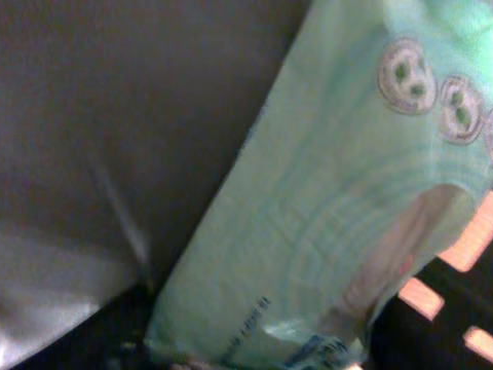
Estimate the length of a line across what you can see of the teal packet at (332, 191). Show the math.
True span ≈ 5.0 cm
Edges: (257, 123), (419, 269)
Span in the image = √((419 - 257)² + (269 - 123)²) = 218 px
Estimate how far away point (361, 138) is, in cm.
6.6
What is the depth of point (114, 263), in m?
0.088
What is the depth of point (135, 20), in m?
0.069
